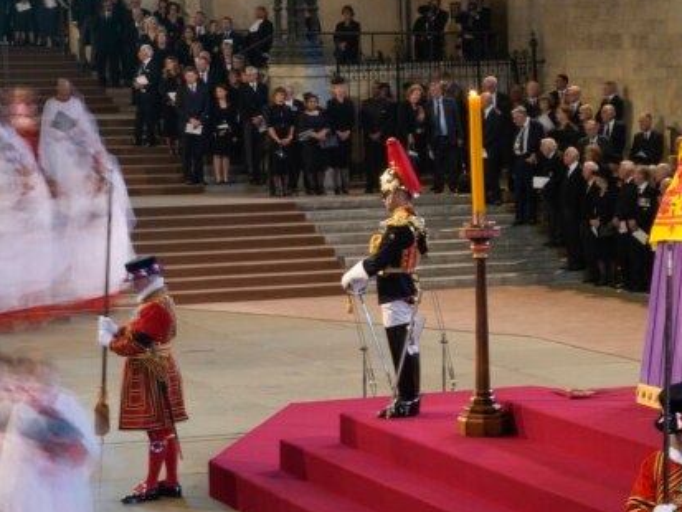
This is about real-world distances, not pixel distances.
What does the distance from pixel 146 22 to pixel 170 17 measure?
0.93 m

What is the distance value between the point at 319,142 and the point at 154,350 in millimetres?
12825

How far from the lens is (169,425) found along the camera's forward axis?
11827 mm

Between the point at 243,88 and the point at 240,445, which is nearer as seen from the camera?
the point at 240,445

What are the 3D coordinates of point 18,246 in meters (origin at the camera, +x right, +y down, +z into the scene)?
(-2.94, -0.09, 19.76)

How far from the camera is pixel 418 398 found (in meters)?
12.1

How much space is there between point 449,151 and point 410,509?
1429 cm

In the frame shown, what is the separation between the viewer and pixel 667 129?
24742 millimetres

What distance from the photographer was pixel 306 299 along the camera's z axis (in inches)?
849

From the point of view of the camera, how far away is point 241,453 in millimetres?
12621

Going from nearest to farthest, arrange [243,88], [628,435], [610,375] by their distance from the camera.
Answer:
[628,435] < [610,375] < [243,88]

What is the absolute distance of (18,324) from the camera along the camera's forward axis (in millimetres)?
19509

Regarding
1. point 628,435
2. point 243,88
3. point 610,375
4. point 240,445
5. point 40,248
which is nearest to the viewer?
point 628,435

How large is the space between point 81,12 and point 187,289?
25.7 feet

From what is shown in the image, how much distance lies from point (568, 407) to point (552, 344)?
6824 mm

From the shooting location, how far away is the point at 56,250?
20.1 metres

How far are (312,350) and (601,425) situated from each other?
7.59 meters

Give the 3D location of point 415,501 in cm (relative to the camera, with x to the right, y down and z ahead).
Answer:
(37, 122, 1041)

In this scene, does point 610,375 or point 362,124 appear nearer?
point 610,375

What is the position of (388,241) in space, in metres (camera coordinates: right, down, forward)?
(0.27, -0.08, 11.84)

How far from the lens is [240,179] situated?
25897 millimetres

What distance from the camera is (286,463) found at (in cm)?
1206
